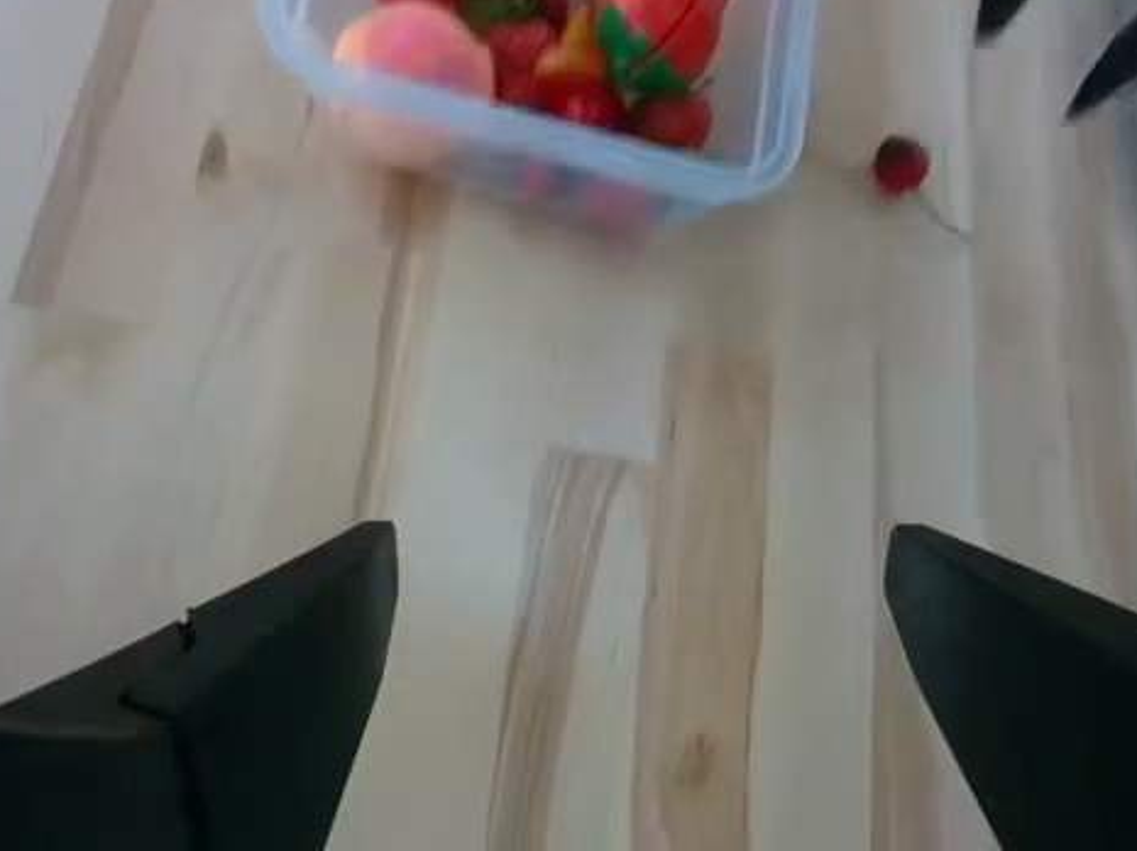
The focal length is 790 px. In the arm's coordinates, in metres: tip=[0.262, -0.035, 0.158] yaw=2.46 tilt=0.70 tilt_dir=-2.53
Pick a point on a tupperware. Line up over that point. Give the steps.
Tupperware: pixel (546, 81)
Where the gripper would land: (497, 628)
Error right in the image ≈ 0.005 m
Error up in the image ≈ 0.181 m
Image right, in the arm's axes = (cos(yaw), sin(yaw)) = (cos(2.46), sin(2.46)) = (-0.777, 0.630)
Image up, in the arm's axes = (-sin(yaw), cos(yaw)) = (-0.630, -0.777)
Move = error right × image right + error up × image up = 0.005 × (-0.777, 0.630) + 0.181 × (-0.630, -0.777) = (-0.118, -0.137) m
New position = tip + move = (0.262, -0.035) + (-0.118, -0.137) = (0.144, -0.172) m
Length of the move = √((-0.118)² + (-0.137)²) = 0.181 m
Lined up before the move (within 0.02 m)? 0.181 ≥ 0.02, so no
